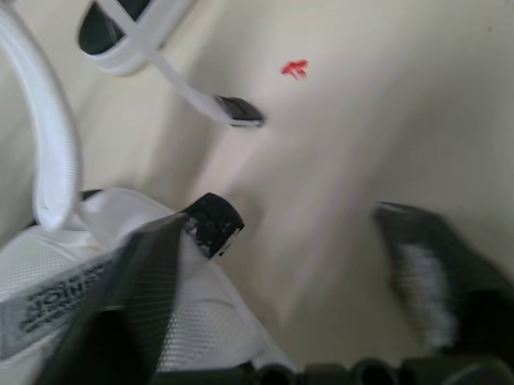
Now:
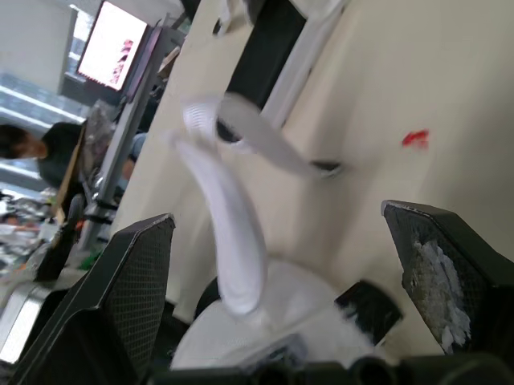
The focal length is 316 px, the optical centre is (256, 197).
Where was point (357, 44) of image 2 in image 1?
out of view
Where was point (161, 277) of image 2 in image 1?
on the gripper
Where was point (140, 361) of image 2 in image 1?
on the gripper
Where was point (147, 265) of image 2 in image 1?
on the gripper
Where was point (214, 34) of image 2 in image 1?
out of view
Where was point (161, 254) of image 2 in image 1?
on the gripper
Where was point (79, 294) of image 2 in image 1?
on the gripper
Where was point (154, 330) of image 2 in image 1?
on the gripper
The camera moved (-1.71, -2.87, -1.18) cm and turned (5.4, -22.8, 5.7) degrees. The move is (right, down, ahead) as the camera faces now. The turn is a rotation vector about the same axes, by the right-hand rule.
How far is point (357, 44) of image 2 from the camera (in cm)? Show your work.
Match in image 1: out of view, so can't triangulate
Depth ≈ 20.4 cm
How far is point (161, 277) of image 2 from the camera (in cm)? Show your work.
Match in image 1: it moves with the camera, so can't triangulate
Depth ≈ 8.6 cm
